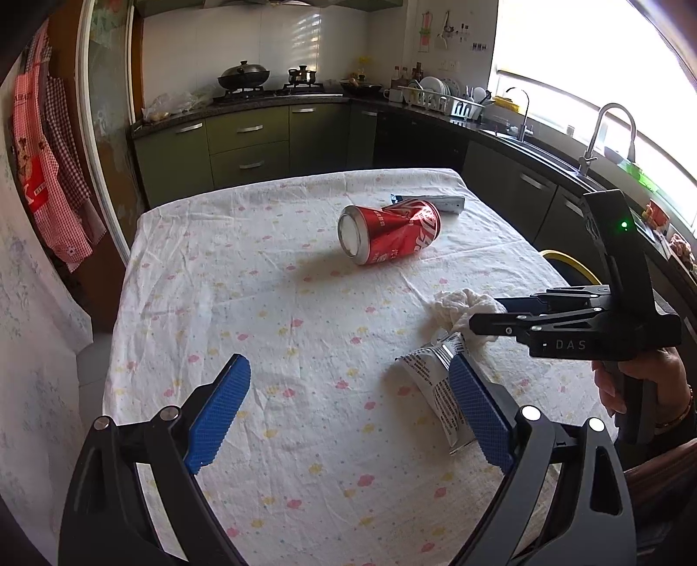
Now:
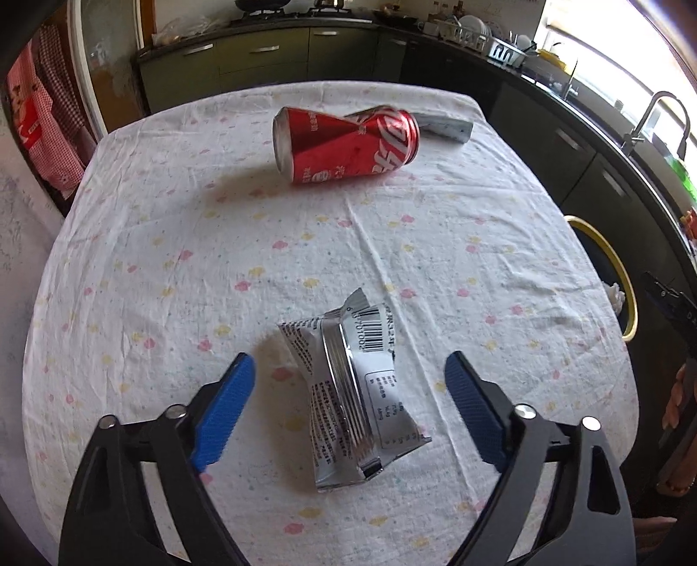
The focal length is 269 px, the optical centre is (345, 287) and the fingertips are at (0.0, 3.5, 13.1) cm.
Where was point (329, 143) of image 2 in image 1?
[390, 234]
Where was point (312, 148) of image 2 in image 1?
[380, 239]
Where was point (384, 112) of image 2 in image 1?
[418, 206]
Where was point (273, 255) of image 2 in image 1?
[369, 317]
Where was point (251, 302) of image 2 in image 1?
[366, 350]
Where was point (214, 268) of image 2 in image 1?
[327, 331]
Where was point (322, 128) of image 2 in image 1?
[387, 223]
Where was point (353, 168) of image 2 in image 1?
[403, 250]
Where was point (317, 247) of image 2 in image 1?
[396, 308]
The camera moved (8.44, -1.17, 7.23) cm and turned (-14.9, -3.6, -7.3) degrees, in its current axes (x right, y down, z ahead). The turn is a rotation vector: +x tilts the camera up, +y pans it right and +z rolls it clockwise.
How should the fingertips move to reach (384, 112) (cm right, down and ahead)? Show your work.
In image 1: (418, 206)
Lens distortion: significant, but it mostly cancels in the depth
Without the rotation = (418, 206) rotated by (14.9, 3.6, 7.3) degrees = (463, 132)
Parallax in x = 463 - 384 = 79 px
Pixels from centre = 463 - 345 = 118 px
Depth = (focal length * move right - pixels from centre * move ahead) / parallax = (269 * 8.44 - 118 * 7.23) / 79 = (2270.36 - 853.14) / 79 = 1417.22 / 79 = 17.9 cm
Right of the camera ≈ 3.1 cm
Down from the camera ≈ -13.9 cm
From the fingertips = (right, down, depth) - fingertips = (3.1, -13.9, 17.9) - (0.0, 3.5, 13.1) = (3.1, -17.4, 4.8) cm
If I closed now, would that point be between the fingertips? no
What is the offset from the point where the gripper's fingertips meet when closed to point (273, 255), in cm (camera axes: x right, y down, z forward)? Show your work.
In image 1: (369, 317)
Lens distortion: small
Without the rotation = (369, 317) rotated by (14.9, 3.6, 7.3) degrees = (387, 251)
Parallax in x = 387 - 273 = 114 px
Pixels from centre = 387 - 345 = 42 px
Depth = (focal length * move right - pixels from centre * move ahead) / parallax = (269 * 8.44 - 42 * 7.23) / 114 = (2270.36 - 303.66) / 114 = 1966.7 / 114 = 17.3 cm
Right of the camera ≈ -4.8 cm
Down from the camera ≈ -2.1 cm
From the fingertips = (right, down, depth) - fingertips = (-4.8, -2.1, 17.3) - (0.0, 3.5, 13.1) = (-4.8, -5.6, 4.2) cm
If I closed now, would that point be between the fingertips? no
